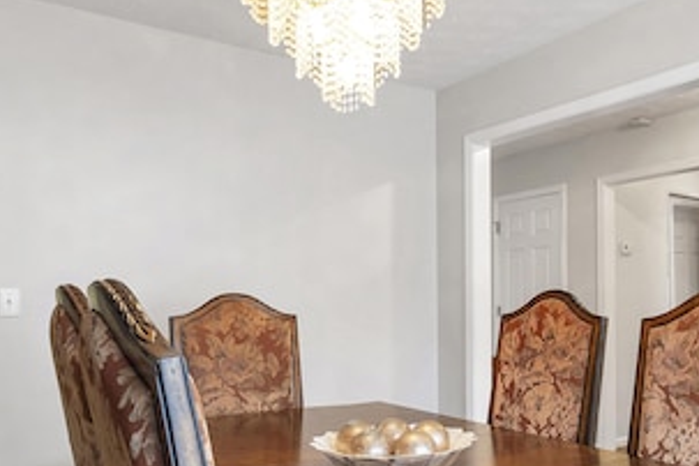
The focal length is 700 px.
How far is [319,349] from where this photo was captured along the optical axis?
371cm

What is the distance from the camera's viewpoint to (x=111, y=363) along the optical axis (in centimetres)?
75

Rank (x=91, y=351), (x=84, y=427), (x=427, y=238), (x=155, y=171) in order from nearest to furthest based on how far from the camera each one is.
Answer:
(x=91, y=351)
(x=84, y=427)
(x=155, y=171)
(x=427, y=238)

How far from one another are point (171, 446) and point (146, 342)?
0.11 meters

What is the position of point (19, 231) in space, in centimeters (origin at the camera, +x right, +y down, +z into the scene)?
(-131, 2, 313)

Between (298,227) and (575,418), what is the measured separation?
2.06m

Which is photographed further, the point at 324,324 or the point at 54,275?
the point at 324,324

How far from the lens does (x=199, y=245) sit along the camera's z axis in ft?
11.4

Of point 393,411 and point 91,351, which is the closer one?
point 91,351

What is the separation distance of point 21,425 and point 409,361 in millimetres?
1897

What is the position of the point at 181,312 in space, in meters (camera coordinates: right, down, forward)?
(-0.76, 0.38, 3.41)

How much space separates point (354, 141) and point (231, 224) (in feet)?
2.77

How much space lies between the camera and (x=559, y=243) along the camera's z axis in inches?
198

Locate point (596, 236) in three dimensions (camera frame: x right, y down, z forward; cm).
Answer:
(171, 2, 471)

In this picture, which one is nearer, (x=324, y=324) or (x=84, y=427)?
(x=84, y=427)

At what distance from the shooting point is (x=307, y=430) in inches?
82.7

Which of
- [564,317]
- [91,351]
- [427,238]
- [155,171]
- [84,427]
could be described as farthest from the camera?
[427,238]

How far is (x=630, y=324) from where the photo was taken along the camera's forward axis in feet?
15.3

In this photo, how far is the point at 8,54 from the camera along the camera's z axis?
10.5 ft

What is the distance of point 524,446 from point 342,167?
2402mm

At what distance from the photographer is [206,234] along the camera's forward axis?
3504 millimetres

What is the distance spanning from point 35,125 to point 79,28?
467mm

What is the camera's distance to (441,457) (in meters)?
1.41
